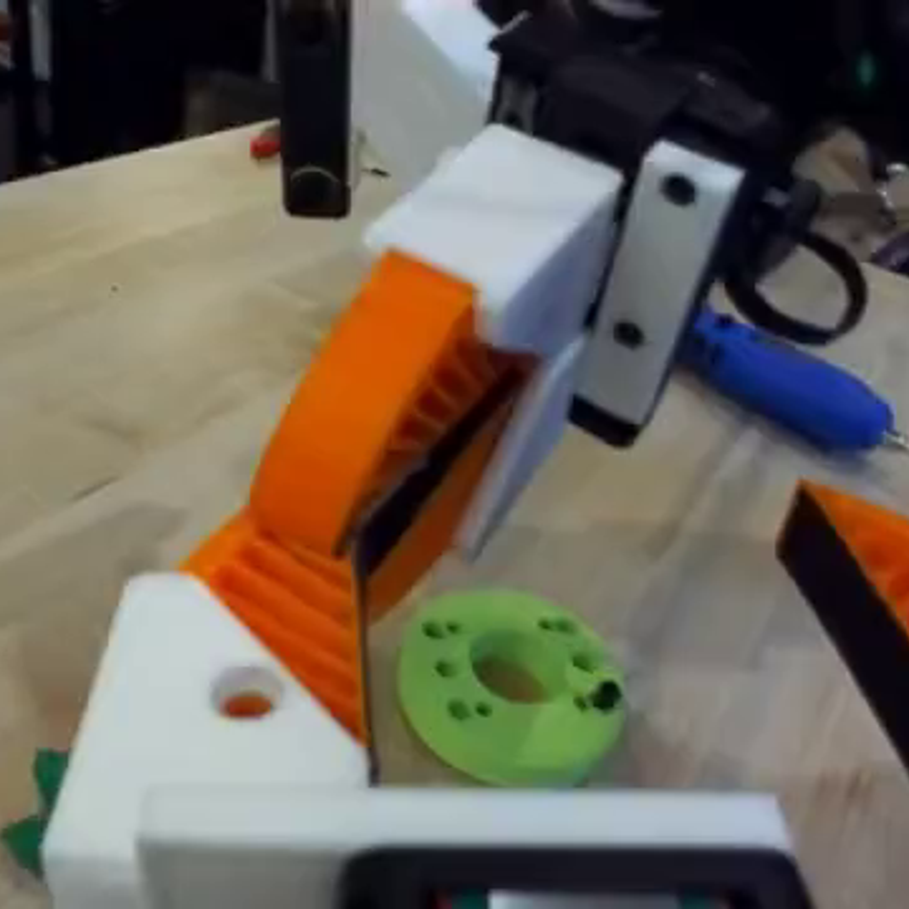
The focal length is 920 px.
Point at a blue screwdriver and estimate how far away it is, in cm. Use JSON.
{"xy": [784, 382], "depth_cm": 58.1}
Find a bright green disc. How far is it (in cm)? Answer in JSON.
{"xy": [508, 672], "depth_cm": 38.3}
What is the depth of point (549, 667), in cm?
37.5
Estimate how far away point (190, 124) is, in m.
2.412
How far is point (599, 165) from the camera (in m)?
0.189
